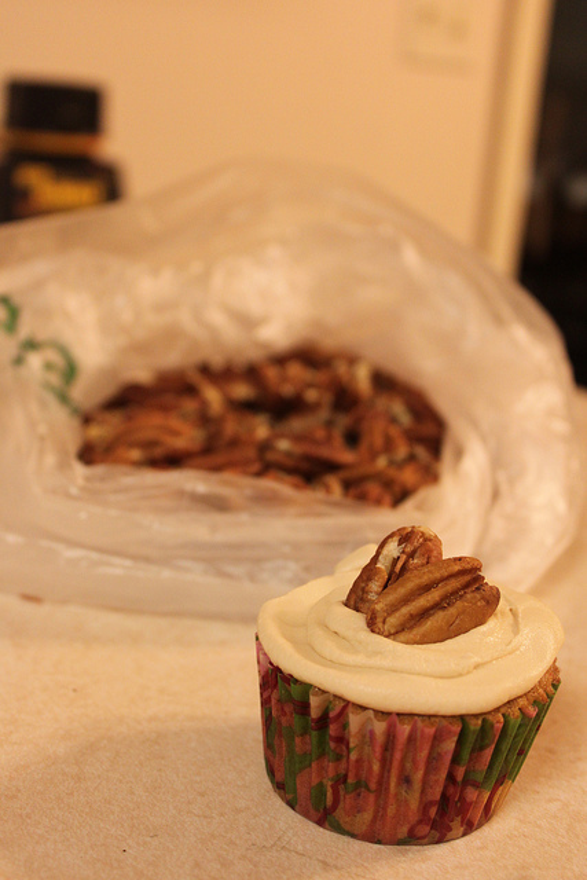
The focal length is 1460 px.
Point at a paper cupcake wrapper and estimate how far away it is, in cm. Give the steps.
Location: (386, 763)
Endpoints: (263, 741), (513, 780)
Span in the image = √((513 − 263)² + (780 − 741)²) = 253 px
Actual span ≈ 5.6 cm
Distance = focal length × actual span / span in the image = 1460 × 5.6 / 253 = 32.3 cm
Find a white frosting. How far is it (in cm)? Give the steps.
Location: (397, 666)
Endpoints: (257, 630), (549, 666)
Span in the image = √((549 − 257)² + (666 − 630)²) = 294 px
Actual span ≈ 6.5 cm
Distance = focal length × actual span / span in the image = 1460 × 6.5 / 294 = 32.3 cm
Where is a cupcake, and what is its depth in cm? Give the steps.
Location: (403, 692)
Endpoints: (304, 816), (488, 585)
Span in the image = √((488 − 304)² + (816 − 585)²) = 295 px
Actual span ≈ 6.6 cm
Distance = focal length × actual span / span in the image = 1460 × 6.6 / 295 = 32.7 cm
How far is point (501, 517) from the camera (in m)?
0.457
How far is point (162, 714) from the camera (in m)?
0.366
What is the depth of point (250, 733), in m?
0.362
